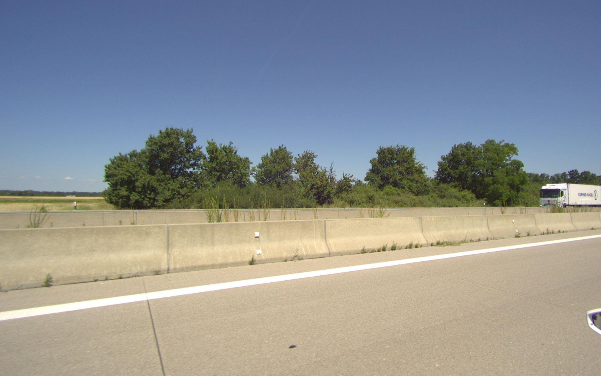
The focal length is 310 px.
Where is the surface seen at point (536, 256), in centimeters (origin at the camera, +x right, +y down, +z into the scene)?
(567, 155, 748)

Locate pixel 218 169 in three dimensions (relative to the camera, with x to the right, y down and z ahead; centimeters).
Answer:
(-966, -222, 3521)

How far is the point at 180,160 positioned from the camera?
31.5m

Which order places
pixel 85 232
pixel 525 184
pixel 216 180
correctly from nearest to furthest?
pixel 85 232
pixel 216 180
pixel 525 184

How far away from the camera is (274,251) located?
6.66 meters

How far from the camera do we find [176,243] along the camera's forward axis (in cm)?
571

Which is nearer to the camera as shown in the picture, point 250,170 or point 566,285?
point 566,285

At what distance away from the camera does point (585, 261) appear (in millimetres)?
7061

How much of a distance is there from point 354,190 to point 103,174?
96.9 ft

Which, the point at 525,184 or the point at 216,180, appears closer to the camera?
the point at 216,180

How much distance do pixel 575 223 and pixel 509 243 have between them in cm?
874

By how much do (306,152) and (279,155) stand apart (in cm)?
393

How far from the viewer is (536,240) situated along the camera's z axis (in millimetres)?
10180

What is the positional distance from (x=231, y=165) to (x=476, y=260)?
32506 mm

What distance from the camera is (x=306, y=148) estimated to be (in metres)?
40.2

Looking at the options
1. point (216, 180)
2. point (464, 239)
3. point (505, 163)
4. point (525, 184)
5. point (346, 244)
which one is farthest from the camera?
point (525, 184)

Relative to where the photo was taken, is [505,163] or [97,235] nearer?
[97,235]

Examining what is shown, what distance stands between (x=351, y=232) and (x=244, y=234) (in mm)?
2841

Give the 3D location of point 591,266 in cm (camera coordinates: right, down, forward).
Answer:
(611, 155, 653)

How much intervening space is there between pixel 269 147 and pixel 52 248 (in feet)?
123

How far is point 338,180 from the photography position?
1696 inches

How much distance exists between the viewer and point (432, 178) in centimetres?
6218

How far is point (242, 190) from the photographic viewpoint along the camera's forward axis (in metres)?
33.0
